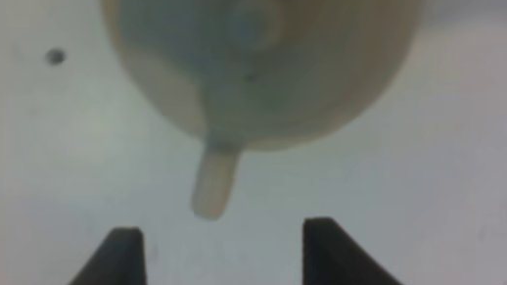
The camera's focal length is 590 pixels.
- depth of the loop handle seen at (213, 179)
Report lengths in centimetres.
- Maybe 23.5 centimetres.
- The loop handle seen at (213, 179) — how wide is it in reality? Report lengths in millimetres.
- Looks like 14 millimetres.
